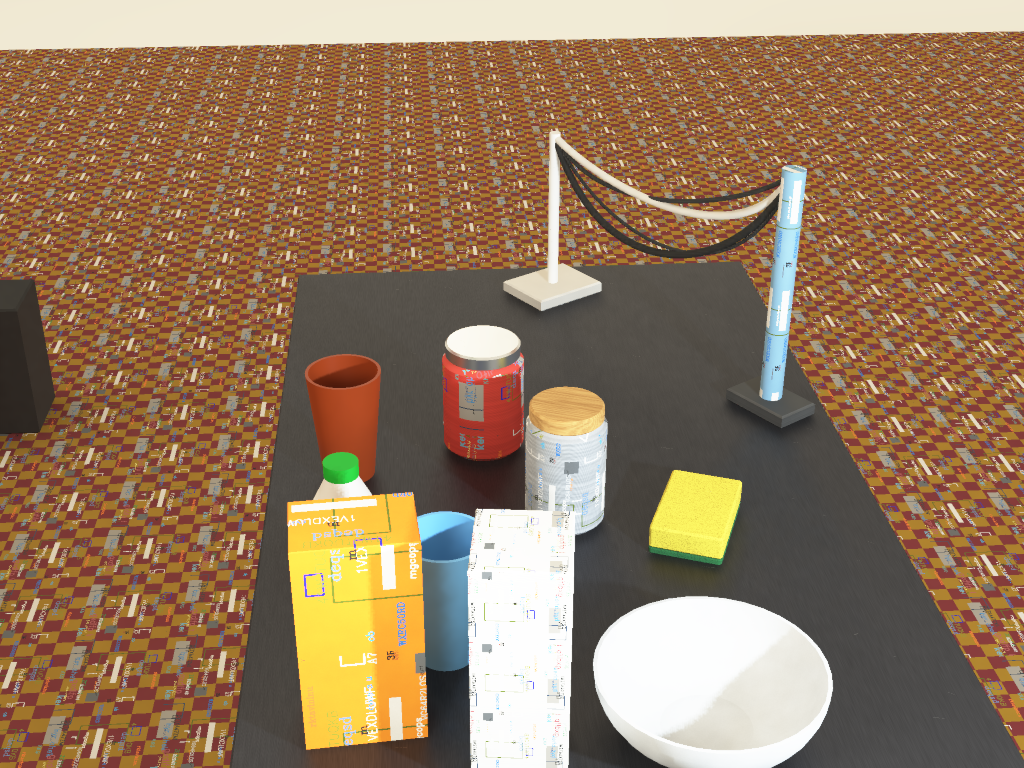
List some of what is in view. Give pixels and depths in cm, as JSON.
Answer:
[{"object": "sponge", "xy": [695, 517], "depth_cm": 124.9}]

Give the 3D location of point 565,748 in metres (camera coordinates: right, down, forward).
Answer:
(0.038, 0.258, 0.968)

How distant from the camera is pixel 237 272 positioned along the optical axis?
3467 mm

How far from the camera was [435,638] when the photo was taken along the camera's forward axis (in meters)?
1.087

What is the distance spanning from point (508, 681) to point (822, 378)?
2.154 metres

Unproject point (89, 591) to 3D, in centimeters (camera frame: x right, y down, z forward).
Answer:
(-71.1, 34.9, 230.3)

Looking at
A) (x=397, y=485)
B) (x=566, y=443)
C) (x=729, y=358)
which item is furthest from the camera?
(x=729, y=358)

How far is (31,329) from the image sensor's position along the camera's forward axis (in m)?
2.726

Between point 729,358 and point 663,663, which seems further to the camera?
point 729,358

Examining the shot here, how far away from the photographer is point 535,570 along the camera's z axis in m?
0.898

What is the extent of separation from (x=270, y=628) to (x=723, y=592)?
39.2 cm

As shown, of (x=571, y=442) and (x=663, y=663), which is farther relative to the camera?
(x=571, y=442)

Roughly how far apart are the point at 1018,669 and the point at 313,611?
4.982 feet

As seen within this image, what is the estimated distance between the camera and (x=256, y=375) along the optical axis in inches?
117.38

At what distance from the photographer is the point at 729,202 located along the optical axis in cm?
390.8

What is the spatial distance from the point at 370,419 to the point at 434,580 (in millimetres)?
302

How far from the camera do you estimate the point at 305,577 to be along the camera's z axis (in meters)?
0.952

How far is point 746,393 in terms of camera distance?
1484 mm
